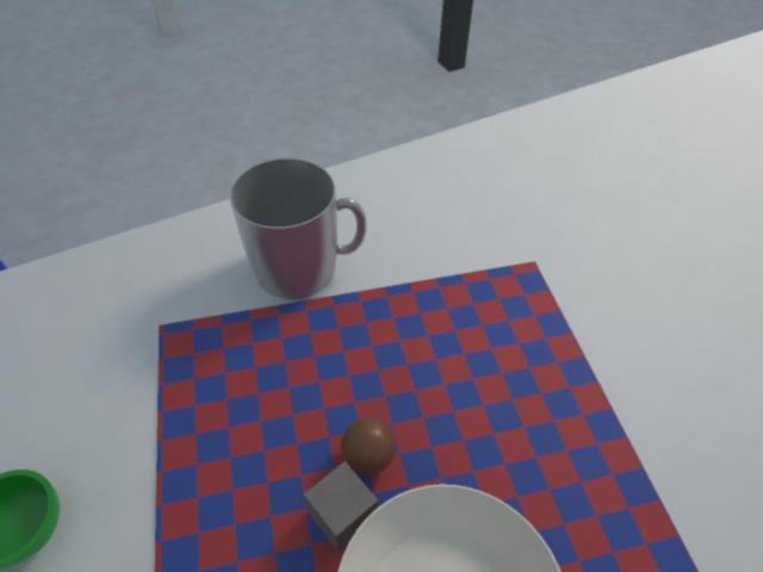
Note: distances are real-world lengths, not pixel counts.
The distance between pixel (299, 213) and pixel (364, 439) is 0.256 m.
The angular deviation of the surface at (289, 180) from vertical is 1°.
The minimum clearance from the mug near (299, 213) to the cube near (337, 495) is 0.182 m.
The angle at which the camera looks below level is 51°.
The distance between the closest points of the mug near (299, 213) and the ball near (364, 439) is 0.149 m.
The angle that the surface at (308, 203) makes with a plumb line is 3°.
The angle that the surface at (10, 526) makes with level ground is 0°.
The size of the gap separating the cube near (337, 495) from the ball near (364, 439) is 0.004 m.
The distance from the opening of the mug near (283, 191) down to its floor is 0.098 m.
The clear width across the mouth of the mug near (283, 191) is 0.089 m.
